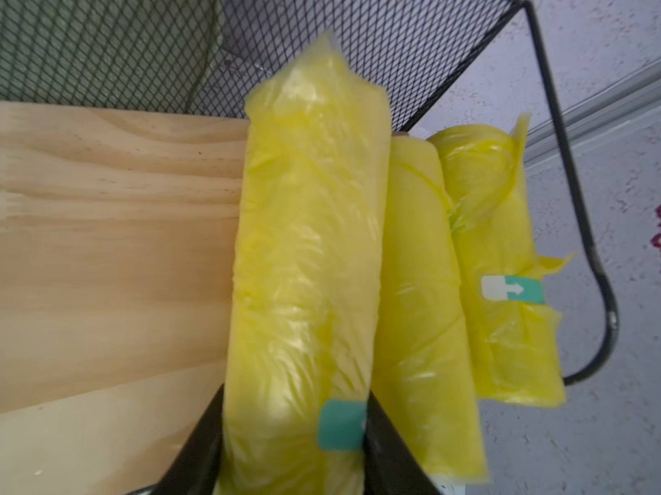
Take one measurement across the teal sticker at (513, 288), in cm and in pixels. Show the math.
True size ≈ 2.7 cm
Edge pixels: (481, 286), (543, 291)
Apparent size = √((543 - 481)² + (291 - 286)²) = 62 px
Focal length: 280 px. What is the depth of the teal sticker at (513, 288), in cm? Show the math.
Depth = focal length · true size / apparent size = 280 · 2.7 / 62 = 12.2 cm
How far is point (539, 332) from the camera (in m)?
0.120
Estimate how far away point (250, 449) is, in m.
0.072
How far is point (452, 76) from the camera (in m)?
0.166
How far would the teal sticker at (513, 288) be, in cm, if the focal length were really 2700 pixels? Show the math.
Depth = focal length · true size / apparent size = 2700 · 2.7 / 62 = 117.6 cm
